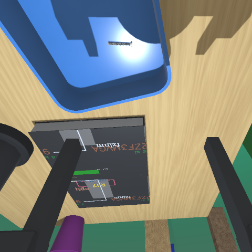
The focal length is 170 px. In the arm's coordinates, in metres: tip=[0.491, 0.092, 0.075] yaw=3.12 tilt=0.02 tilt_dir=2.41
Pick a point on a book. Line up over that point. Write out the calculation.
Book: pixel (100, 158)
Spot straight below the gripper: (141, 75)
Offset right in the image ≈ -0.071 m
Offset up in the image ≈ -0.138 m
Image right, in the arm's axes = (cos(yaw), sin(yaw)) = (cos(3.12), sin(3.12)) = (-1.000, 0.022)
Image up, in the arm's axes = (-sin(yaw), cos(yaw)) = (-0.022, -1.000)
Move = offset right · image right + offset up · image up = -0.071 · (-1.000, 0.022) + (-0.138) · (-0.022, -1.000) = (0.074, 0.136) m
Target = tip + move = (0.491, 0.092) + (0.074, 0.136) = (0.565, 0.228) m
Length of the move = √(0.074² + 0.136²) = 0.155 m
Lined up to begin with (within 0.02 m)? 0.155 ≥ 0.02, so no
